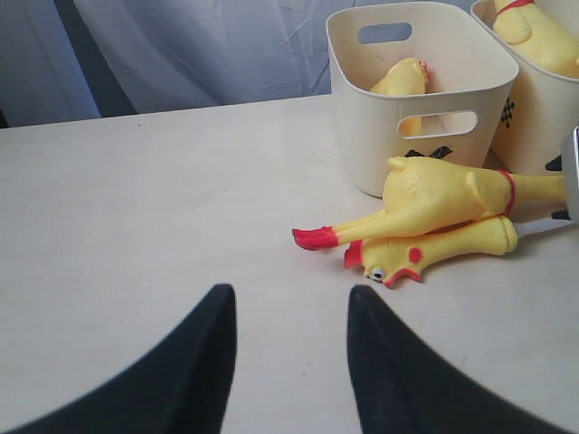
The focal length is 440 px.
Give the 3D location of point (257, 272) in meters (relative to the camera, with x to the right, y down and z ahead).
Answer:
(-0.032, 0.079, 0.465)

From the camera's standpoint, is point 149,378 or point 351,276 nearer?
point 149,378

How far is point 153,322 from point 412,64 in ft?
1.501

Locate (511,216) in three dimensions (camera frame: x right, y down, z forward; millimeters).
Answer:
(249, 22, 501)

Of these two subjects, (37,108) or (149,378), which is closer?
(149,378)

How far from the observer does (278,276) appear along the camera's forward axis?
1.508 ft

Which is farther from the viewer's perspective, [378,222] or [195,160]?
[195,160]

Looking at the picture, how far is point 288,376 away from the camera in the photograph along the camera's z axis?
1.251 feet

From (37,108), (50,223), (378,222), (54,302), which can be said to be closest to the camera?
(378,222)

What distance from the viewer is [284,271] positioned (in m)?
0.463

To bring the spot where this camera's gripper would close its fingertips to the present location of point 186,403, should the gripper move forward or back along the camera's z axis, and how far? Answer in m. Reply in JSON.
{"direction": "back", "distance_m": 0.049}

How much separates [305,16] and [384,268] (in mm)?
540

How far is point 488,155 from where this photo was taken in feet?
1.895

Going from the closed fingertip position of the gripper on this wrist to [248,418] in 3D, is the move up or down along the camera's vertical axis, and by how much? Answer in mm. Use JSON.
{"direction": "down", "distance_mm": 145}

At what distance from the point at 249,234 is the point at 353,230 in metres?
0.133

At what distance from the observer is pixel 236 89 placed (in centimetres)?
93.5

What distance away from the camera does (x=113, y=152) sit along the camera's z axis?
645 mm

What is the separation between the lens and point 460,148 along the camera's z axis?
1.565ft

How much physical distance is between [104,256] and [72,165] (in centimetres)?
19.8

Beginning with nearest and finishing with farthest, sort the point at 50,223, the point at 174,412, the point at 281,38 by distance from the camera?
the point at 174,412 → the point at 50,223 → the point at 281,38

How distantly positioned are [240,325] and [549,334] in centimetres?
27.6

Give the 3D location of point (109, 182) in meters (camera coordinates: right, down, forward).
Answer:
(-0.238, -0.019, 0.595)

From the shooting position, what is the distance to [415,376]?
0.246ft

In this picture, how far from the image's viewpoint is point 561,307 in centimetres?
41.3

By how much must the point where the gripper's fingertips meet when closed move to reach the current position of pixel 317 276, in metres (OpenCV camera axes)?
(0.028, 0.050, 0.337)

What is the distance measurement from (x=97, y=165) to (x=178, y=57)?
394 millimetres

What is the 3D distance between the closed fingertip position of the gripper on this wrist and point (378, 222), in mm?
318
